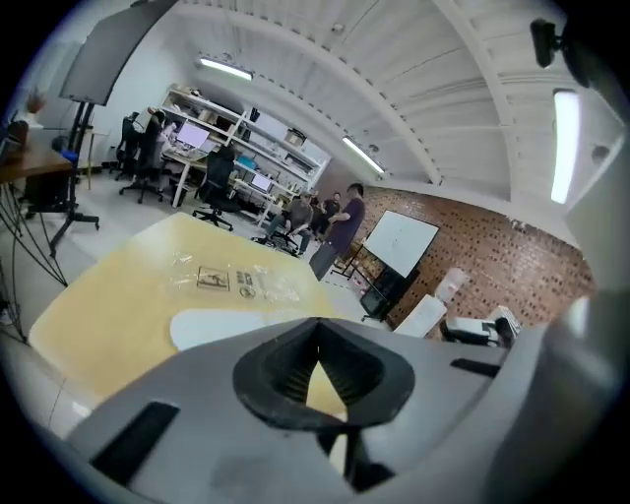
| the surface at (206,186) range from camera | 157.3 cm |
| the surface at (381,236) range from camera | 264.1 cm |
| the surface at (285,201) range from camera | 329.1 cm |
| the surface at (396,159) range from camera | 293.3 cm |
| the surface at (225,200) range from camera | 188.4 cm |
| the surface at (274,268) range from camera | 51.0 cm |
